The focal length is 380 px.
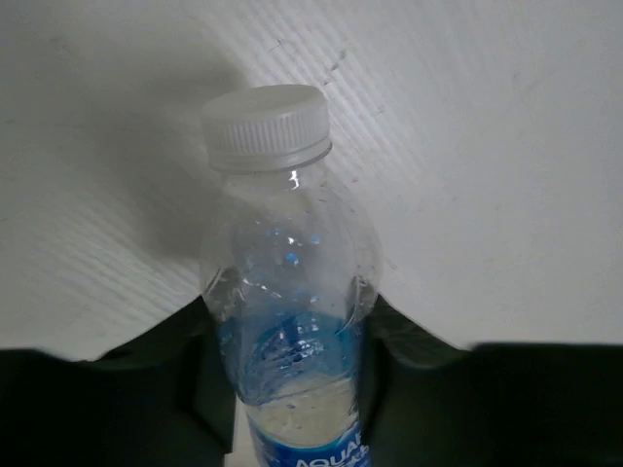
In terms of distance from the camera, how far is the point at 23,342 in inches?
5.34

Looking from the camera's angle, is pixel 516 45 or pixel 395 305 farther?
pixel 395 305

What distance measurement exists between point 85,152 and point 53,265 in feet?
0.136

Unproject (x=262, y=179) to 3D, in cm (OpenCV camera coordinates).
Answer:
(-1.5, -1.7, 11.0)

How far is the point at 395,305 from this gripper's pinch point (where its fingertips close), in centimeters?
7.5

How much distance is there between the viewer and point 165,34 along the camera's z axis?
109mm

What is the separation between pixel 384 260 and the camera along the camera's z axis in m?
0.184

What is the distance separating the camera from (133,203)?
0.418 feet

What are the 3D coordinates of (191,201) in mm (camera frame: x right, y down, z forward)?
(-44, -13, 135)

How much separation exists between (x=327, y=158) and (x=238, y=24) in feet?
0.179

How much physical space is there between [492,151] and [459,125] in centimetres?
2.6

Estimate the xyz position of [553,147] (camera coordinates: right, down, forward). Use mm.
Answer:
(122, -47, 192)

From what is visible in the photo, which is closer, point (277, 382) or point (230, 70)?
point (277, 382)

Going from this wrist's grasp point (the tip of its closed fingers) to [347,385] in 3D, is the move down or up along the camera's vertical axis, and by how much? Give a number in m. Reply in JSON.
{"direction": "down", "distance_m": 0.025}

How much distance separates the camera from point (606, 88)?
0.186m

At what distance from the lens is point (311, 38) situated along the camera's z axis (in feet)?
0.408

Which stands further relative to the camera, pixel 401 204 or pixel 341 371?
pixel 401 204

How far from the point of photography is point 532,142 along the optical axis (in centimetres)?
18.5

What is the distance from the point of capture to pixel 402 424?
0.066 m

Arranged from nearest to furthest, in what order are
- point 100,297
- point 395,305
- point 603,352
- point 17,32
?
point 603,352, point 17,32, point 100,297, point 395,305

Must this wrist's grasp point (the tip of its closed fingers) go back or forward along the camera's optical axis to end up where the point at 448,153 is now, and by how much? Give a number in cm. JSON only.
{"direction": "forward", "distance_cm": 1.9}

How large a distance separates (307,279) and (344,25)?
86mm

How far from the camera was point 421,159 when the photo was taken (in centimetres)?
16.4

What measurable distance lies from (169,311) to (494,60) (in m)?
0.167

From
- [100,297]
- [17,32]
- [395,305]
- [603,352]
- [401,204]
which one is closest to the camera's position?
[603,352]

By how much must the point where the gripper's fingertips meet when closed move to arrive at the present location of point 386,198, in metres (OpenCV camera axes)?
(0.038, -0.034, 0.018)

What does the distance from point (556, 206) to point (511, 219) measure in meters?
0.033
